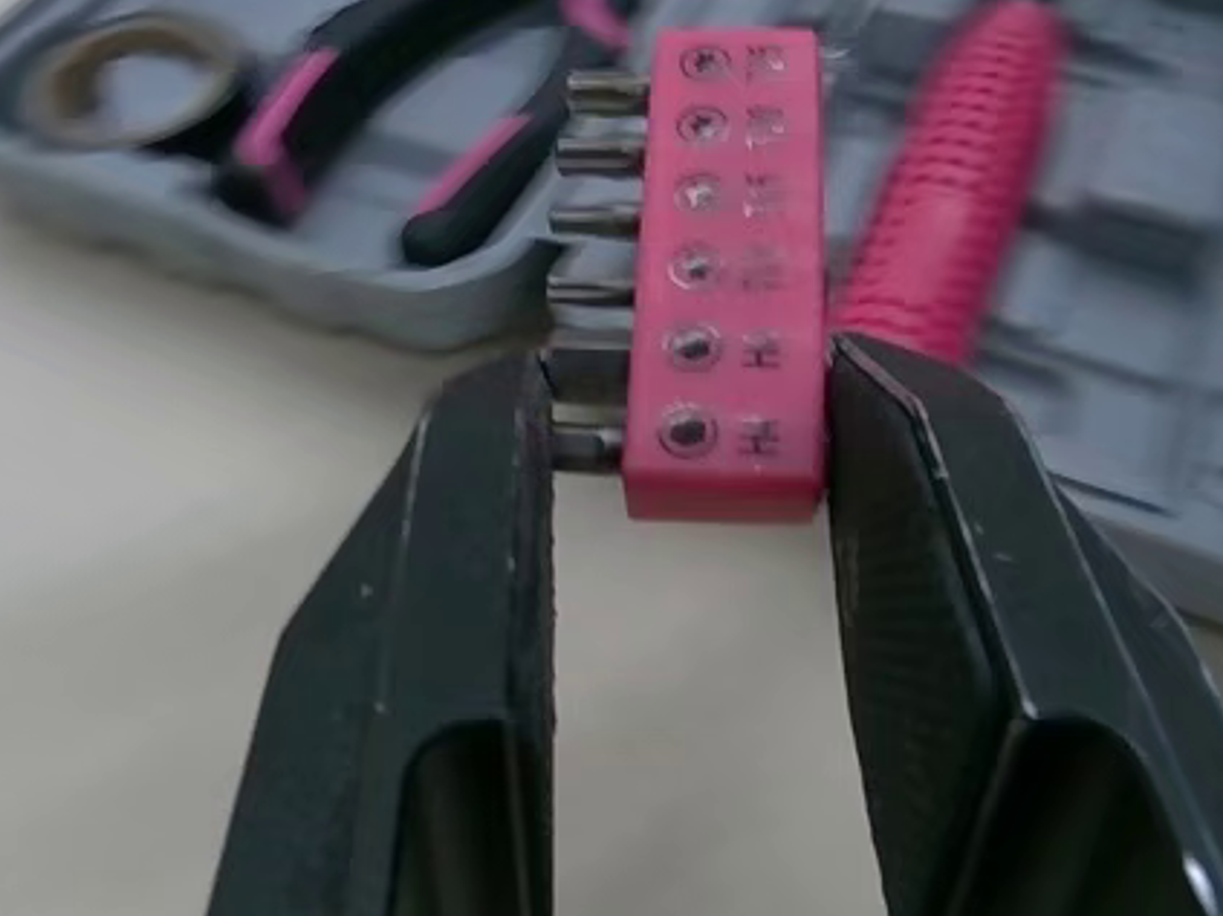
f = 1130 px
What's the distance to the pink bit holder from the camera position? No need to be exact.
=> 97 millimeters.
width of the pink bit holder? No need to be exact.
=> 16 millimeters.
